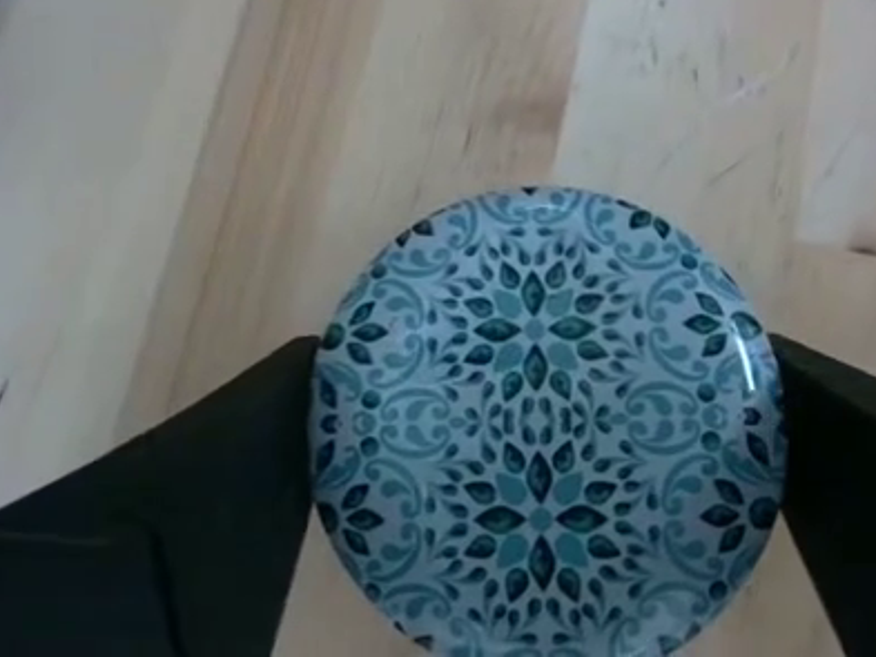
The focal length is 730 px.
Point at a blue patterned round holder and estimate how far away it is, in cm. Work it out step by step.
Position in the image: (540, 446)
Opposite edges: (308, 422), (783, 422)
Size in pixels = 783 - 308 = 475 px
Actual size ≈ 5.8 cm
Depth = focal length × actual size / size in pixels = 730 × 5.8 / 475 = 8.9 cm
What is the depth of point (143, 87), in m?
0.157
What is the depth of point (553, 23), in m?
0.149
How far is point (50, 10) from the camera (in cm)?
16.7
